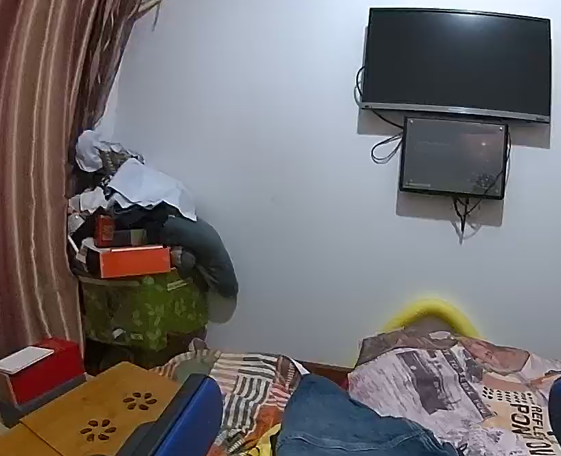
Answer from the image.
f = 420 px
What depth does the camera see the surface at x=69, y=251 at (feet)?
5 feet
Along the viewing direction, how far away is the red box near x=41, y=369?
A. 2 feet
B. 3 feet
B
How far back from the lens is the wooden lap desk near x=89, y=431?
A. 6 feet
B. 2 feet
C. 4 feet
D. 1 foot
B
Report the depth value at the TV near x=456, y=64.
A. 5 feet
B. 1 foot
C. 9 feet
D. 2 feet
A
Estimate depth: the surface at x=185, y=154.
A. 3 feet
B. 6 feet
B
Where along the depth axis is the surface at x=137, y=318, counting from the camera?
A. 1 foot
B. 10 feet
C. 3 feet
D. 5 feet
D
